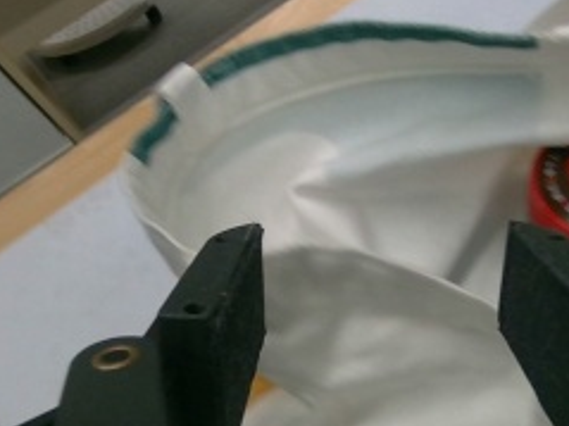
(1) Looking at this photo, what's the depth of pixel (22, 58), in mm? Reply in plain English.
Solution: Pixel (22, 58) sits 1342 mm from the camera.
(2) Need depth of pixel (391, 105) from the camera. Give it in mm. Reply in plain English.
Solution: Looking through the camera, pixel (391, 105) is about 227 mm away.
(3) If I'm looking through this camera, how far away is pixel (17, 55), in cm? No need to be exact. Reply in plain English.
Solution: Pixel (17, 55) has a depth from the camera of 128 cm.
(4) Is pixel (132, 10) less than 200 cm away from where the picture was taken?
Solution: Yes
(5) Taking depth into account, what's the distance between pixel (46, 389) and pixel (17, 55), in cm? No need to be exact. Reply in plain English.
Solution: From pixel (46, 389) to pixel (17, 55) it is 117 cm.
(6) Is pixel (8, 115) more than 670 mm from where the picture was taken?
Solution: Yes
